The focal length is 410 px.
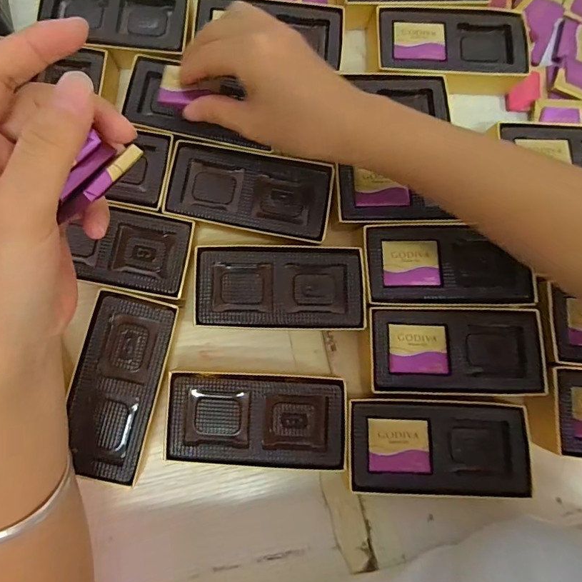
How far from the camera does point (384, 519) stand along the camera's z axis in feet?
1.035

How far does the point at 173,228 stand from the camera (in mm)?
279

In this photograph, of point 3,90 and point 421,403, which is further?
point 421,403

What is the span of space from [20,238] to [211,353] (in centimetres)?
19.6

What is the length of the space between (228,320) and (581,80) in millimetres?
342

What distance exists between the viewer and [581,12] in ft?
1.172

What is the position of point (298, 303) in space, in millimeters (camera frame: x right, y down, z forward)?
(3, 7, 292)

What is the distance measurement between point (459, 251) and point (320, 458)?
17.1 cm

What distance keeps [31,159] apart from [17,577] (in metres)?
0.210

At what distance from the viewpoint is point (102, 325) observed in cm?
26.9

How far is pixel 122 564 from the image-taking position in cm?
29.3

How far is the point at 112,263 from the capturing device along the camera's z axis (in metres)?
0.275

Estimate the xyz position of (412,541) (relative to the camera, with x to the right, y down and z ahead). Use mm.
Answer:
(79, 167, 318)

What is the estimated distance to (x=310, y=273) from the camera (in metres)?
0.293

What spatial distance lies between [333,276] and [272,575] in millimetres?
203

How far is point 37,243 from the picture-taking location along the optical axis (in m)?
0.132

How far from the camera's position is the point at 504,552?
24.9 centimetres

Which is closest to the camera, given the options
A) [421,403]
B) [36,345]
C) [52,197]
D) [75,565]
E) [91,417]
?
[52,197]

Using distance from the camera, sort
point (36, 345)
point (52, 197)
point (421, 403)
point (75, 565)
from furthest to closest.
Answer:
point (421, 403) > point (75, 565) > point (36, 345) > point (52, 197)

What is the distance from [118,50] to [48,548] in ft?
1.041

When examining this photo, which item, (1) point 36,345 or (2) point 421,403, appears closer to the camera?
(1) point 36,345

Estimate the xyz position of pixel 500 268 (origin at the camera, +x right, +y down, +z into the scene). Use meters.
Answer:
(0.144, -0.019, 0.308)

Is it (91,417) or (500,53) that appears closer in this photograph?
(91,417)
